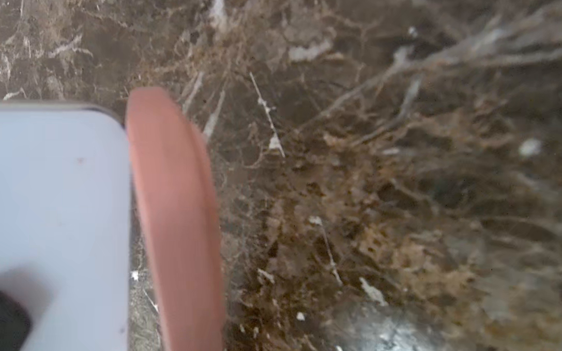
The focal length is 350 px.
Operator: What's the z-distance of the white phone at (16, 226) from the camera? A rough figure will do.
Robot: 74 millimetres
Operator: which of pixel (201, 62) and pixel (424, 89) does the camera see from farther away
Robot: pixel (201, 62)
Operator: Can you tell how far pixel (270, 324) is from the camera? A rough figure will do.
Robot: 143 millimetres
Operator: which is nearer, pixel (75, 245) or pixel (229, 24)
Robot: pixel (75, 245)
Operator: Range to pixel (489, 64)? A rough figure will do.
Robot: 105 millimetres
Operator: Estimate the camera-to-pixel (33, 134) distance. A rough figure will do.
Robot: 73 millimetres
